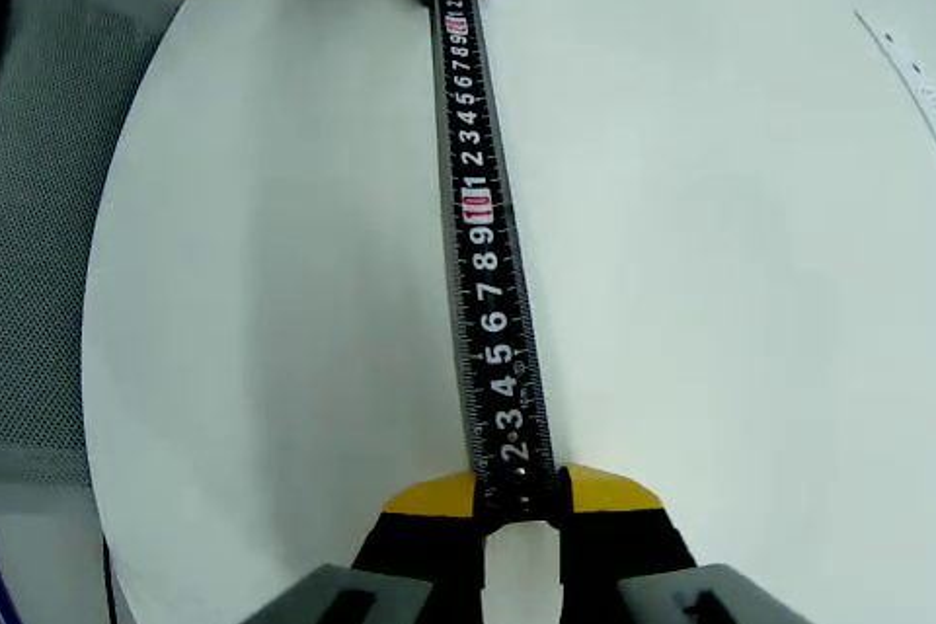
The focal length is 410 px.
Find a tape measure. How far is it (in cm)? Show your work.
Location: (492, 322)
Opposite edges: (447, 260), (519, 250)
Apparent size = √((519 - 447)² + (260 - 250)²) = 73 px
Actual size ≈ 2.4 cm
Depth = focal length · actual size / apparent size = 410 · 2.4 / 73 = 13.5 cm
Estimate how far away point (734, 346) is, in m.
0.135
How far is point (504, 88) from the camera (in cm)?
16.4
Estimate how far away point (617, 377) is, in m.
0.132
